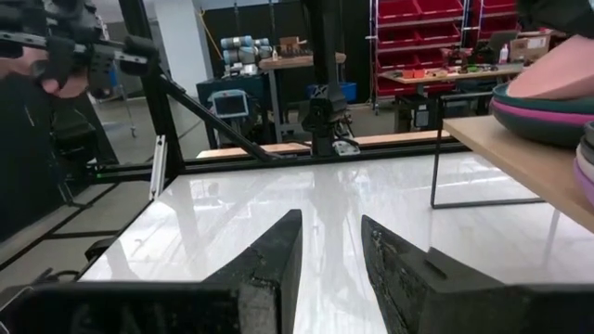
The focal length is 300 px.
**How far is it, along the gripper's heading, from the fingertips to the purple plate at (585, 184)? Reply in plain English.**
Moving straight along its axis, the tool tip reaches the level of the purple plate at (585, 184) after 83 mm.

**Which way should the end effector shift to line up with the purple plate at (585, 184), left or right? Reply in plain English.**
To reach the purple plate at (585, 184), the hand has to go right.

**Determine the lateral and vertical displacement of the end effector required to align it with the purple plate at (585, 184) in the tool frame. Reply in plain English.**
The in-plane displacement from the gripper axis to the purple plate at (585, 184) amounts to 177 mm right and 23 mm down.

